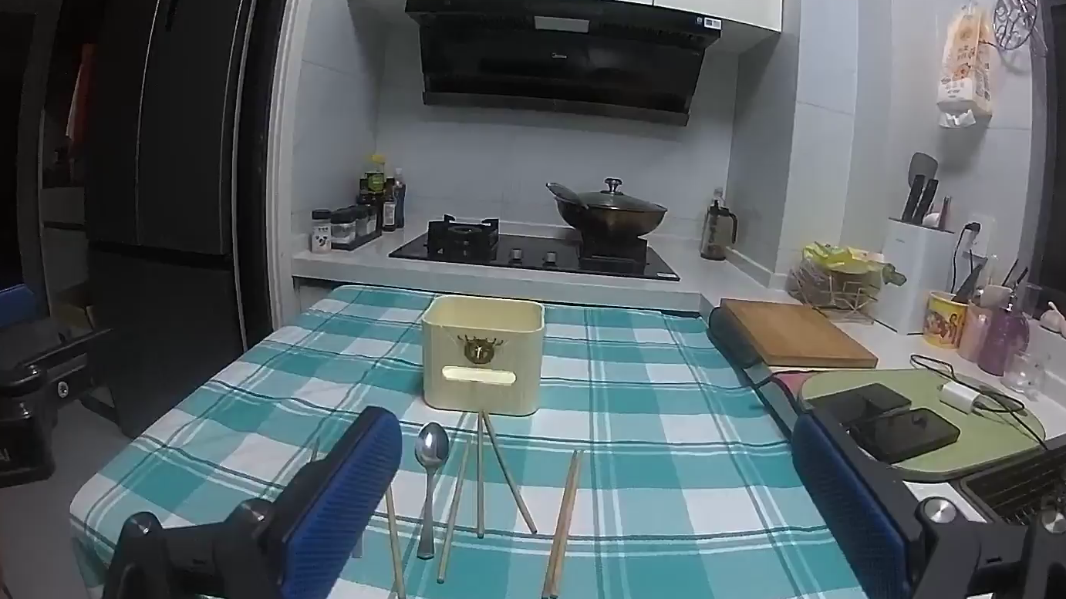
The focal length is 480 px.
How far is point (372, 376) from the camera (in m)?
0.648
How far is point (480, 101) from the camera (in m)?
1.472
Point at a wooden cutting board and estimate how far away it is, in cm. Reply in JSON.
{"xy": [788, 332], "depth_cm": 79.7}
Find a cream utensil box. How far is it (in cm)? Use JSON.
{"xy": [480, 346], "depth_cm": 57.7}
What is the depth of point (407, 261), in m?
1.095
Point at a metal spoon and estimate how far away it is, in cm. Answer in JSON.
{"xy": [433, 440], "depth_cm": 49.3}
